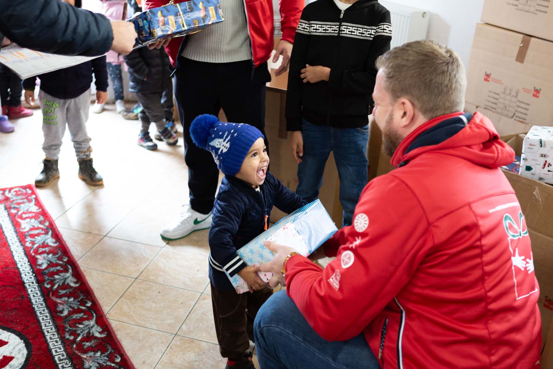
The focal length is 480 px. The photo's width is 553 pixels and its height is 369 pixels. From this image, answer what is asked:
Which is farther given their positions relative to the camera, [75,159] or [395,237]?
[75,159]

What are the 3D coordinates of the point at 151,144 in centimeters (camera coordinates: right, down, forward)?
(-86, -28, 333)

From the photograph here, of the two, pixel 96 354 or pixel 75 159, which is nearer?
pixel 96 354

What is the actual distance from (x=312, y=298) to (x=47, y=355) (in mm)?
1113

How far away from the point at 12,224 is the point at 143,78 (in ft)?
4.05

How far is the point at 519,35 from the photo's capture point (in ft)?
7.00

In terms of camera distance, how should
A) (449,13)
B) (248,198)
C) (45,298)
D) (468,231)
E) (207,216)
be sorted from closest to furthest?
(468,231) < (248,198) < (45,298) < (207,216) < (449,13)

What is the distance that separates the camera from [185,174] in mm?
3020

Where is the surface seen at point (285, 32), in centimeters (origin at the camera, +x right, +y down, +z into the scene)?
(4, -67, 212)

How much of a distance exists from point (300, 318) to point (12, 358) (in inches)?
43.2

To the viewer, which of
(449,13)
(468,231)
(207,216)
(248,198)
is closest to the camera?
(468,231)

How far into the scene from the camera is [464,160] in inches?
40.0

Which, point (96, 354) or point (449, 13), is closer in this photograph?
point (96, 354)

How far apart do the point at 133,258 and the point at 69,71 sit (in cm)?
112

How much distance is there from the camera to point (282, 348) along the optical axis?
1176mm

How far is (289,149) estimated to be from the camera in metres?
2.36

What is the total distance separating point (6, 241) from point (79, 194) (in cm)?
53

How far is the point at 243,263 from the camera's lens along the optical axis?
4.52 ft

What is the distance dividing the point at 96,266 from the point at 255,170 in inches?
42.5

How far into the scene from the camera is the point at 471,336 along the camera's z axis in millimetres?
959

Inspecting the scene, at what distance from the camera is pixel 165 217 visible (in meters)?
2.57

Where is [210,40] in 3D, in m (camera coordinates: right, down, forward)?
(-0.27, -0.60, 2.00)

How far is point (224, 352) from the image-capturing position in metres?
1.58
